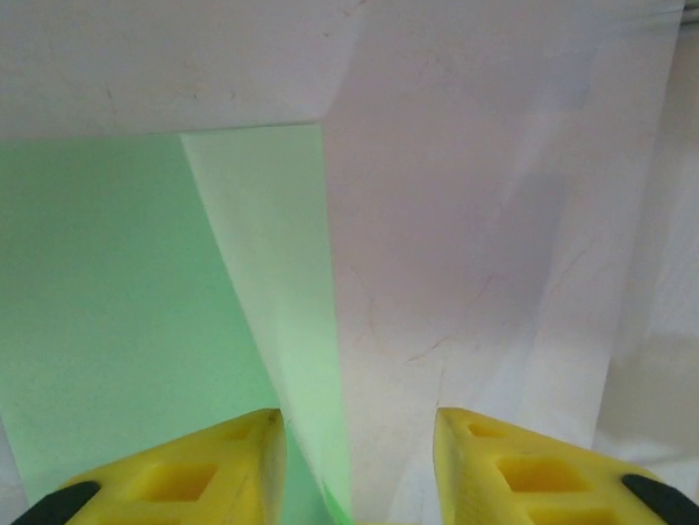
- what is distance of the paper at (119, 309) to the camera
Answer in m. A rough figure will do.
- 0.11 metres
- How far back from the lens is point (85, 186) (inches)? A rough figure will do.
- 4 inches
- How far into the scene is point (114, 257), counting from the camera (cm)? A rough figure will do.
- 11 centimetres
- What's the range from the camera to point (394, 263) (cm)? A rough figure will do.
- 19 centimetres
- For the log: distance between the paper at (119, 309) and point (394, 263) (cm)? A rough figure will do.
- 11 centimetres
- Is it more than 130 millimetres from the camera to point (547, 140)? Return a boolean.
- true
